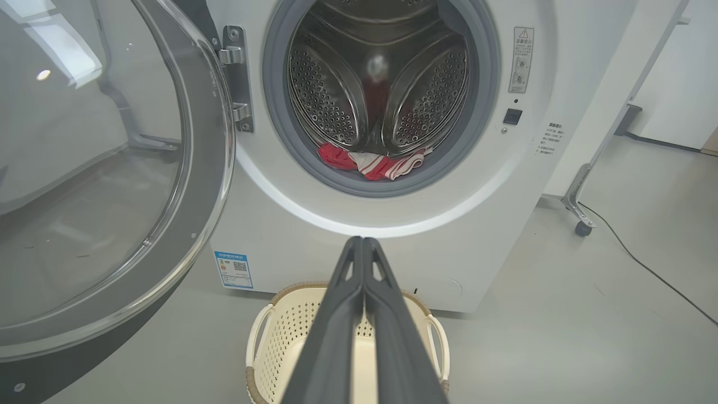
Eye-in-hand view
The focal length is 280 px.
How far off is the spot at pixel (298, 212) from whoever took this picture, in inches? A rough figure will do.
19
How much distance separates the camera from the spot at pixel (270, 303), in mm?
451
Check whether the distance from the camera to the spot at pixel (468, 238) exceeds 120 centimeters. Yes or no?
no
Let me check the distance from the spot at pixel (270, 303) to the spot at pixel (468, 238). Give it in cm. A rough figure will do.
36
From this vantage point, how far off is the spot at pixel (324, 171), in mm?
461
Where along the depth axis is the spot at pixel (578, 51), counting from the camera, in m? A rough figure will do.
0.33
